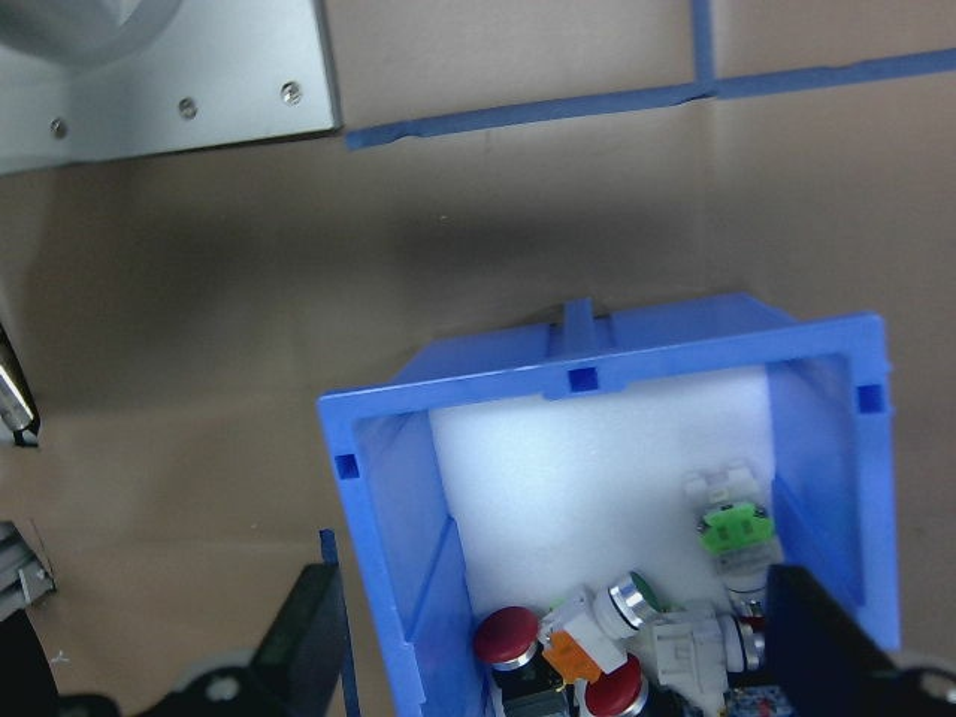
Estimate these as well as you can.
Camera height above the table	379 millimetres
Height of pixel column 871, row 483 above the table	136 millimetres
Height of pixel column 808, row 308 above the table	0 millimetres
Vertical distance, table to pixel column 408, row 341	0 millimetres
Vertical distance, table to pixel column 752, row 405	28 millimetres
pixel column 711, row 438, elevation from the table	29 millimetres
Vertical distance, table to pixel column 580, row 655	58 millimetres
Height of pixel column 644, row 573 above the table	30 millimetres
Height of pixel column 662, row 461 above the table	29 millimetres
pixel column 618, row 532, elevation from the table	29 millimetres
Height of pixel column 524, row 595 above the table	30 millimetres
